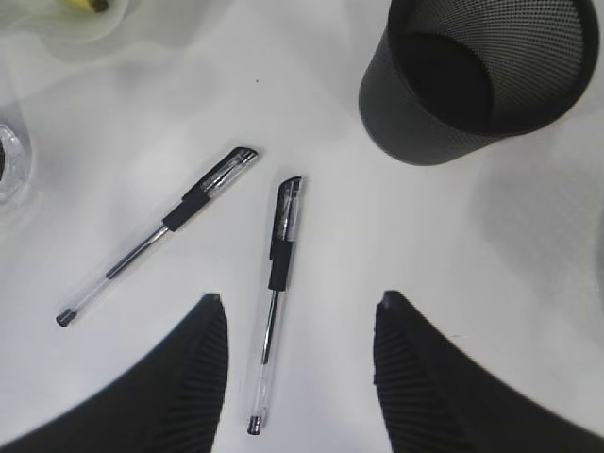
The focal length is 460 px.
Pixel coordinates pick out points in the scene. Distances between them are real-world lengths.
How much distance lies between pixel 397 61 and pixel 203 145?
14.0 cm

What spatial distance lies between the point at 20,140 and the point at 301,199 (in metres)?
0.170

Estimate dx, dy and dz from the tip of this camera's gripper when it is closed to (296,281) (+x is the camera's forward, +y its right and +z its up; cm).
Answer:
(15.6, -0.3, -1.8)

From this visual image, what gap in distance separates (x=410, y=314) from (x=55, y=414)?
0.855ft

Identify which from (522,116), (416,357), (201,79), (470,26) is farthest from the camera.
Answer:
(201,79)

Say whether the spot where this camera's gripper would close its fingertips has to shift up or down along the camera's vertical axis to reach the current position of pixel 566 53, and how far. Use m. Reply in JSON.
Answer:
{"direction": "up", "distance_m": 0.091}

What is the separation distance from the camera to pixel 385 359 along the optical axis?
0.350 ft

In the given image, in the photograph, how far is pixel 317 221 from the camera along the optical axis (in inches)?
10.95

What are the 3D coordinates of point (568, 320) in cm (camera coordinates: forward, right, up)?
(27.6, 15.6, -6.6)

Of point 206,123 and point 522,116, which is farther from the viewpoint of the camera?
point 206,123

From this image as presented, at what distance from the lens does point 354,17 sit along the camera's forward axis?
0.284m

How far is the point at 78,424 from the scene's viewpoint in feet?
0.218

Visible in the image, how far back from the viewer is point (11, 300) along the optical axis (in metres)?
0.276

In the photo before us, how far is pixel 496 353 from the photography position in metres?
0.275

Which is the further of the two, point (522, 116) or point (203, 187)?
point (203, 187)

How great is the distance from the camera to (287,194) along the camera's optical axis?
0.274 metres

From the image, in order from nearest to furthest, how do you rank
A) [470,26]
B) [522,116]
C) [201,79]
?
[522,116], [470,26], [201,79]

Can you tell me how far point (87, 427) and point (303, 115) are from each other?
235 mm

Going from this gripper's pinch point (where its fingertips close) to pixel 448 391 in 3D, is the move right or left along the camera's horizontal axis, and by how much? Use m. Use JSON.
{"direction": "right", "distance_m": 0.024}

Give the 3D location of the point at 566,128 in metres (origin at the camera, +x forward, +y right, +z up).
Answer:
(0.281, 0.158, 0.048)

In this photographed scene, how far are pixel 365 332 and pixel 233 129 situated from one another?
5.71 inches

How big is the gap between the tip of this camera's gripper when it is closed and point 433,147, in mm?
133

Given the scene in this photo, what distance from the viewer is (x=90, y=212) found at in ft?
0.912

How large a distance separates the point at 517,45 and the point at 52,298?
0.291 metres

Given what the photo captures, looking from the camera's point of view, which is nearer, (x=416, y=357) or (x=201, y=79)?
(x=416, y=357)

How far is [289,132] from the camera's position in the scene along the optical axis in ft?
0.921

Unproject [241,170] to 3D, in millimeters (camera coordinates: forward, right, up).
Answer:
(277, -38, 23)
